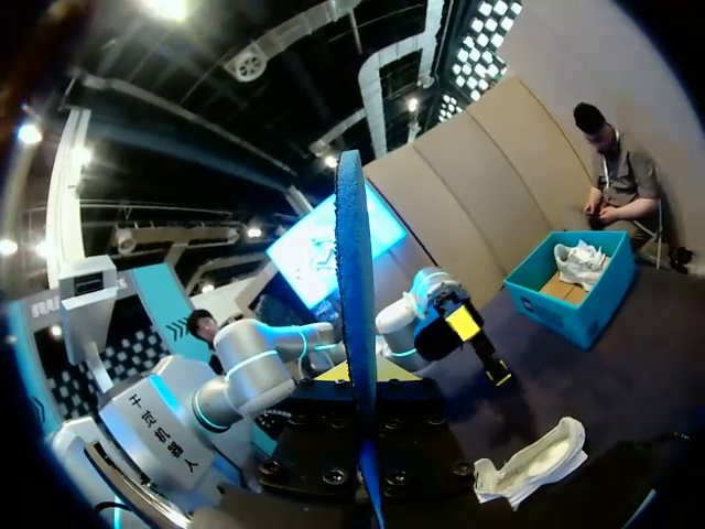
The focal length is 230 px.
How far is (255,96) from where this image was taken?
2942mm

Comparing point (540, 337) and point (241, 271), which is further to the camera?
point (241, 271)

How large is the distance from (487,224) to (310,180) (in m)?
4.37

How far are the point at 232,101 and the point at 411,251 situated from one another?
13.034 feet

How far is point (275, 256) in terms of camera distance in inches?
74.08

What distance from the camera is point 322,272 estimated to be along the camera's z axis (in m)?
1.91

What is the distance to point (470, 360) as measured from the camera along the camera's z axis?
0.69 metres

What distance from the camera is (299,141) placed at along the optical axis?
4.44 m

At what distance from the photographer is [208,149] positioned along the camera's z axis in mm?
3159

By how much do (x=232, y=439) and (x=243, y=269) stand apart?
20.076ft

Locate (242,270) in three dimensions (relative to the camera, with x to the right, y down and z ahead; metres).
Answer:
(-3.434, -0.013, 5.699)

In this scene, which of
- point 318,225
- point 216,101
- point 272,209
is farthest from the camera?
point 272,209

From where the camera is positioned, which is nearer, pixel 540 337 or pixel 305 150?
pixel 540 337

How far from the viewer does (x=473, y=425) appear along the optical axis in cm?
44.6

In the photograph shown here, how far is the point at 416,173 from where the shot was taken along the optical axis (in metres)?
2.02

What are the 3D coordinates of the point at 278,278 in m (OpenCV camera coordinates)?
(-0.992, 0.079, 2.418)

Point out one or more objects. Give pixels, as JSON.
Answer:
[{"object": "insole", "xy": [355, 332]}]

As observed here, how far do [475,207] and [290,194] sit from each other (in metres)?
4.25
